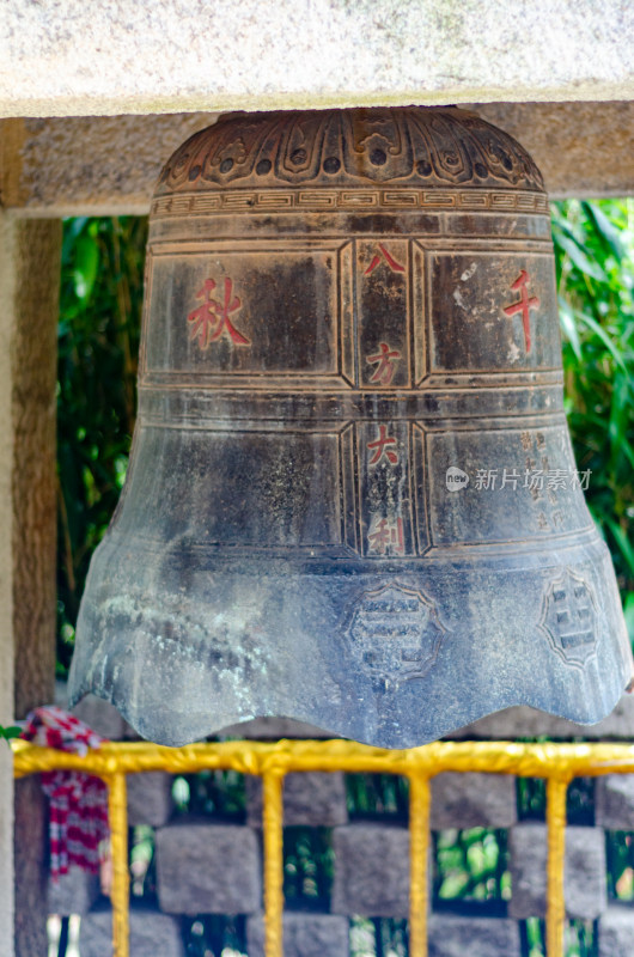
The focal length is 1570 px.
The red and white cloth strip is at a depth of 3.2m.
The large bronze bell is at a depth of 2.2m.
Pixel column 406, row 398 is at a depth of 2.2m.
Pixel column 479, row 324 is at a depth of 2.2m.
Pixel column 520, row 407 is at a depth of 2.2m.
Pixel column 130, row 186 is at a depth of 2.9m.
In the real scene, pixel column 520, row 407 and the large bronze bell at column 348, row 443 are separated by 0.3m, point to point.
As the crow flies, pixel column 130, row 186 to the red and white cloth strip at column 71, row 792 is 1.2m.
